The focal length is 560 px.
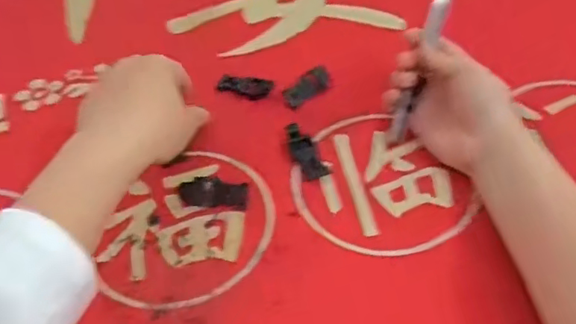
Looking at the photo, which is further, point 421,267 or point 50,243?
point 421,267

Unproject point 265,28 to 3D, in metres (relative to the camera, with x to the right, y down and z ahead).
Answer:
(-0.023, -0.135, 0.566)

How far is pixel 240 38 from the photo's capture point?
558mm

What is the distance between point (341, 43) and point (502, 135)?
0.651 ft

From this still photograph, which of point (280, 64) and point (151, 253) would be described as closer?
point (151, 253)

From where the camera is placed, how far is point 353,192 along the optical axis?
417 mm

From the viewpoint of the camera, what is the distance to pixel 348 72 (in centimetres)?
49.5

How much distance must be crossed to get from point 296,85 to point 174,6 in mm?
194

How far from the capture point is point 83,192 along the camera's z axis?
0.319m

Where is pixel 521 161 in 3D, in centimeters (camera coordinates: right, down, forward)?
(15.3, 0.0, 36.4)

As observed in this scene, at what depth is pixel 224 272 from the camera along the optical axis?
379mm

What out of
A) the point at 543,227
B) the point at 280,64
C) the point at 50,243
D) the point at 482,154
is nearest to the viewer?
the point at 50,243

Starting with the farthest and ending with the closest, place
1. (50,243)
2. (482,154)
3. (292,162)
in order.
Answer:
(292,162), (482,154), (50,243)

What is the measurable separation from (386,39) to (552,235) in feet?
0.806

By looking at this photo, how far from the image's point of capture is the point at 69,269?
0.901ft

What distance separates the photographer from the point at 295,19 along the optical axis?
568 mm

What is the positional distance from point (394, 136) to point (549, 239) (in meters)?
0.144

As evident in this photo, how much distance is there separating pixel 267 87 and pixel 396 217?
16.3 cm

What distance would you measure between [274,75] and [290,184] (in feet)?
0.422

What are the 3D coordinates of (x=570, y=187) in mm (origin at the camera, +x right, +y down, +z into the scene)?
(173, 15, 341)

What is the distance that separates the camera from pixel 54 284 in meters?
0.268

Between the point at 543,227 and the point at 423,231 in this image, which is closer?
the point at 543,227

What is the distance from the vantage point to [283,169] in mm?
434
